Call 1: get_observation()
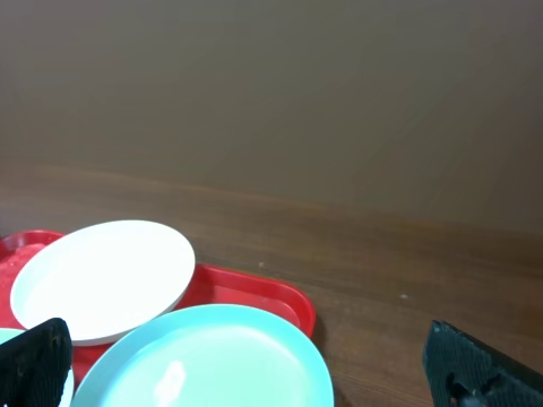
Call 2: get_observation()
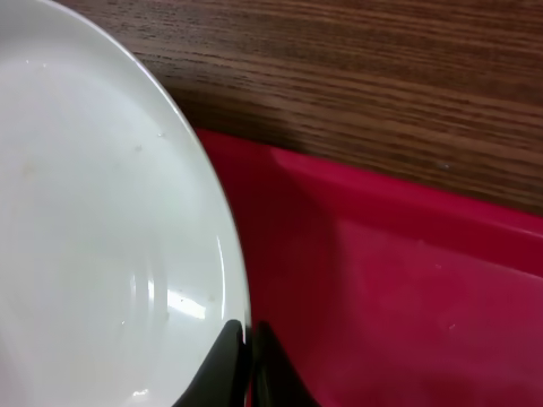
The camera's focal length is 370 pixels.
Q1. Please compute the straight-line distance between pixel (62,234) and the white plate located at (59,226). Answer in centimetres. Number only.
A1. 0.3

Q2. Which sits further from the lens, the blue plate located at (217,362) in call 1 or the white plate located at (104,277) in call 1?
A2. white plate

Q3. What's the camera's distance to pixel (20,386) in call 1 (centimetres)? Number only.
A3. 7.2

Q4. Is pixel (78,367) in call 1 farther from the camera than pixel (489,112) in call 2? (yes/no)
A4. yes

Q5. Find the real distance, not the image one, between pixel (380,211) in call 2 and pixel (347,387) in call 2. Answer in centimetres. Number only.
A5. 5.8

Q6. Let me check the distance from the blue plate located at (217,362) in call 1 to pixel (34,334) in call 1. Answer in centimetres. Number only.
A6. 24.9

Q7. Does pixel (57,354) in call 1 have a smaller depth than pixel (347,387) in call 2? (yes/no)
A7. yes

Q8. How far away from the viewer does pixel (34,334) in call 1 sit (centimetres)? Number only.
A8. 7.7

